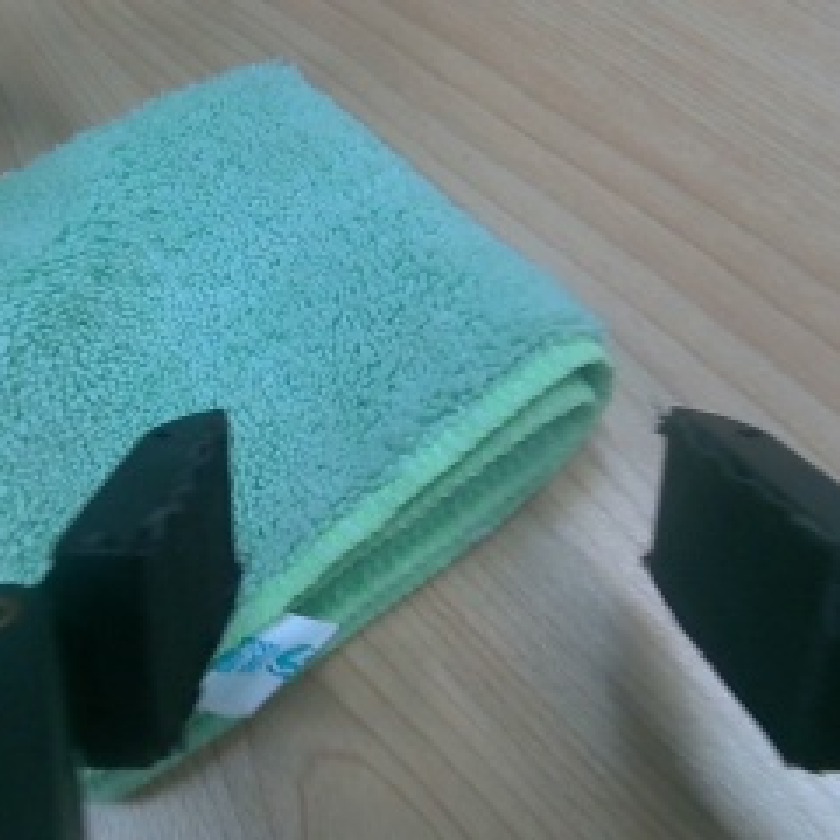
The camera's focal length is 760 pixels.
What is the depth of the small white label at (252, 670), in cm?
9.8
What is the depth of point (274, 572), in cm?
10.9
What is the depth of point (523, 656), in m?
0.130
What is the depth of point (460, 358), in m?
0.131
